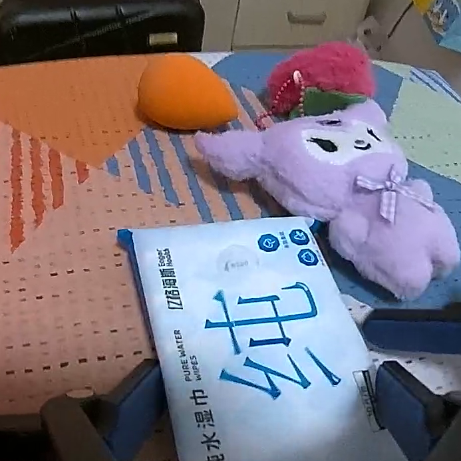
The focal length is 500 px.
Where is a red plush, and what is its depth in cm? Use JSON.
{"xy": [336, 66], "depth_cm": 25.4}
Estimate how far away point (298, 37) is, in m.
1.127
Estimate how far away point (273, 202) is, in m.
0.238
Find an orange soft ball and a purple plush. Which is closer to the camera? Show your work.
Orange soft ball: pixel (181, 96), depth ≈ 24.2 cm
Purple plush: pixel (336, 168), depth ≈ 20.7 cm
Depths: 20.7 < 24.2
Answer: purple plush
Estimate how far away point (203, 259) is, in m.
0.181
